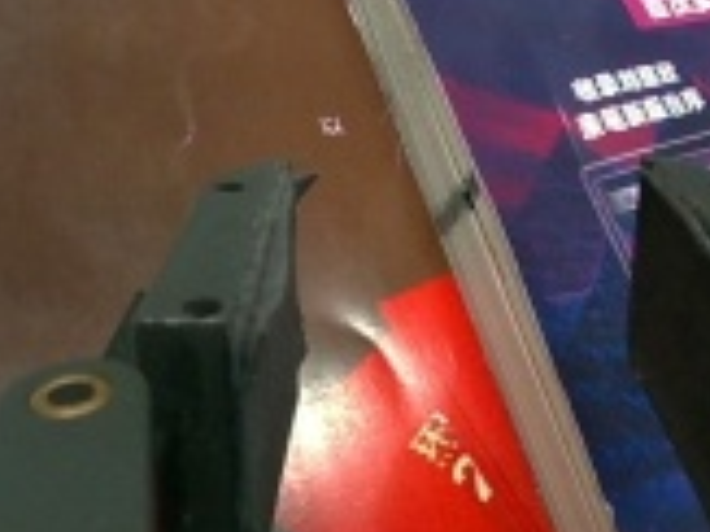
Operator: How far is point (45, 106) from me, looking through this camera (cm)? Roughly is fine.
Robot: Roughly 12 cm.
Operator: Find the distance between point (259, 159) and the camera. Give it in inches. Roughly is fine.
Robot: Roughly 5 in.
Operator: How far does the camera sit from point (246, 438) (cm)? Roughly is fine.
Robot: Roughly 7 cm.
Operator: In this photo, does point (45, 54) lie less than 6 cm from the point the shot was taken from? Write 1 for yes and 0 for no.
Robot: 0
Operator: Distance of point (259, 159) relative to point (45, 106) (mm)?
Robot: Roughly 27 mm.
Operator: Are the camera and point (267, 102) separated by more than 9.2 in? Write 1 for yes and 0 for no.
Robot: 0
